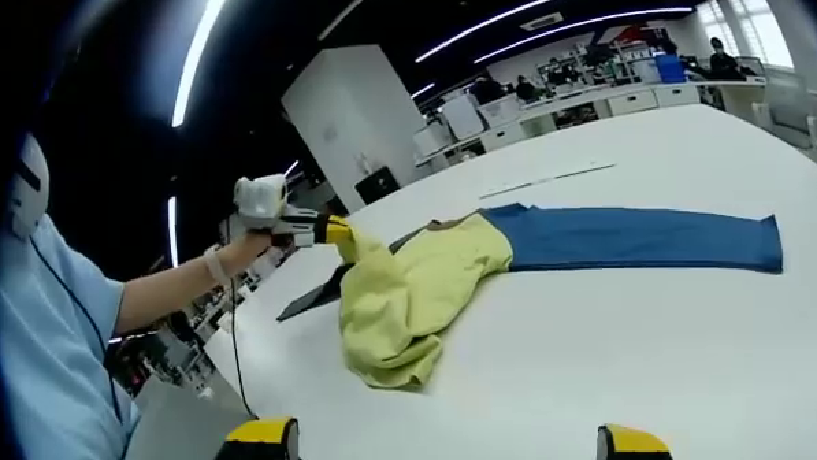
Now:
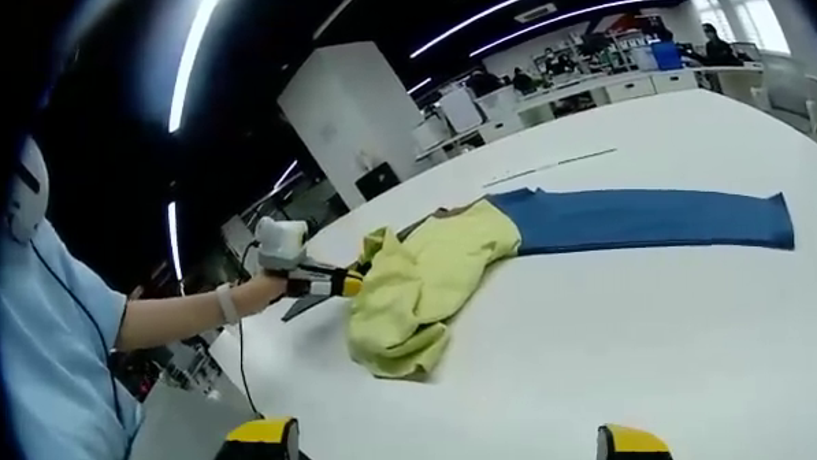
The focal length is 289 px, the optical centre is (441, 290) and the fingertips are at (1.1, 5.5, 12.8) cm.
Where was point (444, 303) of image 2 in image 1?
[436, 316]
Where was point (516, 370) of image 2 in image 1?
[505, 384]
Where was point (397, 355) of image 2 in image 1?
[392, 366]
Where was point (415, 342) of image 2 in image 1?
[409, 355]
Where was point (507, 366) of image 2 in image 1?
[496, 379]
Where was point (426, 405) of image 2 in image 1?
[420, 414]
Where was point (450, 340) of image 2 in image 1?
[443, 352]
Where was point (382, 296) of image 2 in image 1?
[377, 307]
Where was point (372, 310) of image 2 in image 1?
[366, 317]
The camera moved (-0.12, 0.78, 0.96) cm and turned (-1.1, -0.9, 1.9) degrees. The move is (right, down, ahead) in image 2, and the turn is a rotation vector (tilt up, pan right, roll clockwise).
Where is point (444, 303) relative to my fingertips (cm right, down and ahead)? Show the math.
Same point in image 1: (436, 316)
Lens distortion: small
Corrected for the turn = (436, 316) rotated by (1.1, 0.9, -1.9) degrees = (441, 310)
Shift in y = 310 - 303 = 7 px, too small to triangulate
Estimated depth ≈ 28.4 cm
Right of the camera = (x - centre x) × depth / focal length = (444 - 441) × 28.4 / 289 = 0.3 cm
Down from the camera = (y - centre y) × depth / focal length = (303 - 290) × 28.4 / 289 = 1.3 cm
Offset = (right, down, depth) - fingertips = (0.3, 1.3, 28.4) - (1.1, 5.5, 12.8) = (-0.8, -4.2, 15.6) cm
Between the fingers? no
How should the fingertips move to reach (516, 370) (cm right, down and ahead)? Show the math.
Same point in image 1: (505, 384)
Lens distortion: small
Corrected for the turn = (505, 384) rotated by (1.1, 0.9, -1.9) degrees = (512, 376)
Shift in y = 376 - 370 = 6 px, too small to triangulate
Estimated depth ≈ 19.2 cm
Right of the camera ≈ 5.2 cm
Down from the camera ≈ 5.6 cm
Offset = (right, down, depth) - fingertips = (5.2, 5.6, 19.2) - (1.1, 5.5, 12.8) = (4.1, 0.1, 6.4) cm
Between the fingers? no
